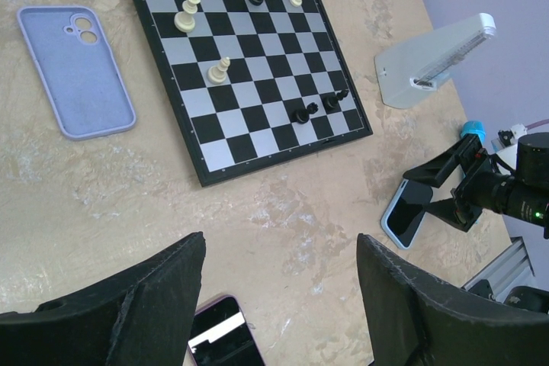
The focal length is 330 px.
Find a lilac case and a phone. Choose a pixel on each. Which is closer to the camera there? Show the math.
Lilac case: pixel (75, 65), depth ≈ 36.4 cm
Phone: pixel (403, 215), depth ≈ 58.2 cm
Comparison: 36.4 < 58.2
Answer: lilac case
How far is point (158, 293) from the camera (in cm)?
9.8
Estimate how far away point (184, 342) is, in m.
0.120
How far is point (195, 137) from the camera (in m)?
0.402
